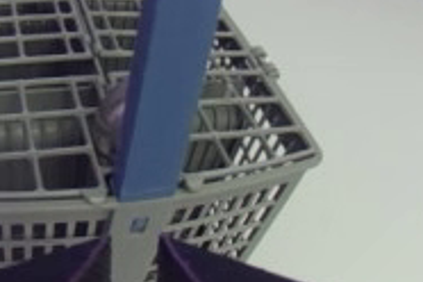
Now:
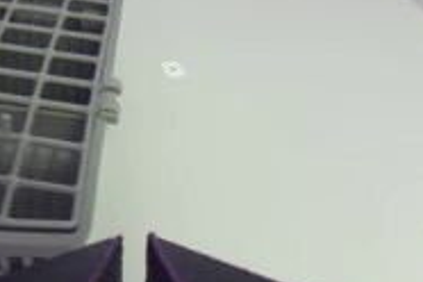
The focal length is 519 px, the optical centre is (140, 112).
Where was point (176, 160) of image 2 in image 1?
hidden
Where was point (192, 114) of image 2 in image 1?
hidden
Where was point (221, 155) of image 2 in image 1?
hidden
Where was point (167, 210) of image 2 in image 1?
hidden
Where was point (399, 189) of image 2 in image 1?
out of view
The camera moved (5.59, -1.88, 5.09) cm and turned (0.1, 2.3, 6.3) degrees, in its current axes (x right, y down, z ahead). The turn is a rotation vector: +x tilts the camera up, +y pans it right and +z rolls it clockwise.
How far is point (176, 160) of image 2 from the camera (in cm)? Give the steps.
Same point in image 1: hidden, so can't triangulate
Depth by eye ≈ 32.4 cm
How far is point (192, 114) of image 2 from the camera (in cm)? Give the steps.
Same point in image 1: hidden, so can't triangulate
Depth by eye ≈ 35.8 cm
